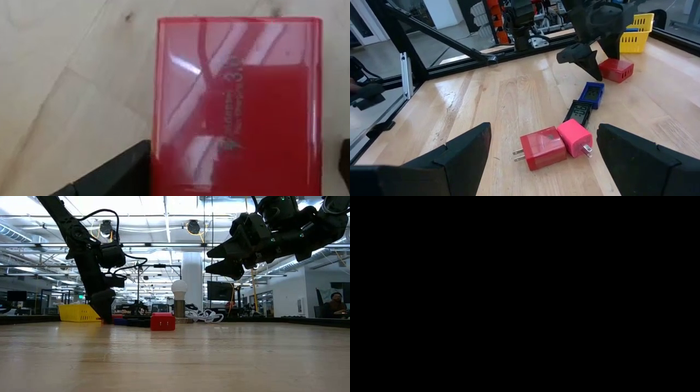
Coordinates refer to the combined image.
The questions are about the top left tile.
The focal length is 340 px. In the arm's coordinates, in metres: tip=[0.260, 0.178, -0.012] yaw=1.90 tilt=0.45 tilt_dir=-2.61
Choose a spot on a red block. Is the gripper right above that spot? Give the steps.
Red block: pixel (235, 123)
Going straight down, the gripper lands at: (248, 150)
Gap right in the image ≈ -0.003 m
Gap up in the image ≈ 0.010 m
Image right, in the arm's axes = (cos(yaw), sin(yaw)) = (cos(1.90), sin(1.90)) = (-0.323, 0.946)
Image up, in the arm's axes = (-sin(yaw), cos(yaw)) = (-0.946, -0.323)
Move = gap right × image right + gap up × image up = -0.003 × (-0.323, 0.946) + 0.010 × (-0.946, -0.323) = (-0.008, -0.006) m
New position = tip + move = (0.260, 0.178) + (-0.008, -0.006) = (0.252, 0.172) m
Length of the move = √((-0.008)² + (-0.006)²) = 0.010 m
Lined up (within 0.02 m)? 0.010 < 0.02, so yes
